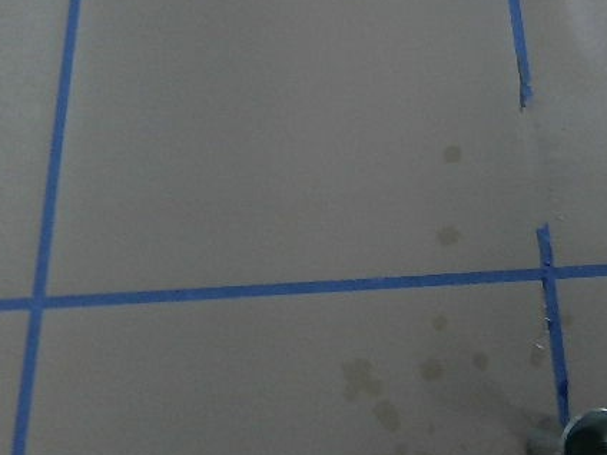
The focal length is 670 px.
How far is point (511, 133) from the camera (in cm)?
56.8
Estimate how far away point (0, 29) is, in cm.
59.9
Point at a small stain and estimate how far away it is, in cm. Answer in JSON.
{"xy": [387, 414], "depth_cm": 49.7}
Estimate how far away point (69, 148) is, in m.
0.564
